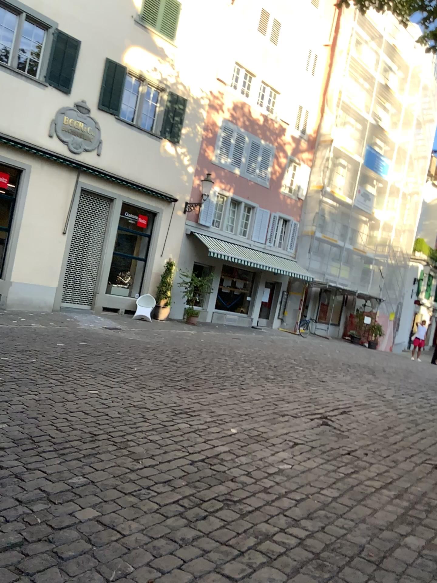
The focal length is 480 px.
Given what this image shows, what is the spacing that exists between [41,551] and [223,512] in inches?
41.6

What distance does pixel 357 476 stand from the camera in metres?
3.71

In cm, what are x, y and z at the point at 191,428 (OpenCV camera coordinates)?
(-25, 136, 460)

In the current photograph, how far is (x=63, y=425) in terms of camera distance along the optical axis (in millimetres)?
4219

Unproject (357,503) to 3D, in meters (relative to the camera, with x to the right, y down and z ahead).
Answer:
(0.92, 1.44, 3.20)

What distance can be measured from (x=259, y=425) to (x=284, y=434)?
1.07 ft

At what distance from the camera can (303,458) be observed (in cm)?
405

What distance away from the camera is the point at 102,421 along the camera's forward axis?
4492mm

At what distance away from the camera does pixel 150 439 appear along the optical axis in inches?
162

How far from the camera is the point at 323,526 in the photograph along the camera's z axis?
282 centimetres

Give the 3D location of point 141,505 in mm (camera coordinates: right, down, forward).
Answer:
(-454, 1306, 2865)

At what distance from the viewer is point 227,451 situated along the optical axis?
13.4 ft

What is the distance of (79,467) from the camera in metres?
3.33

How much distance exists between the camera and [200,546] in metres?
2.47
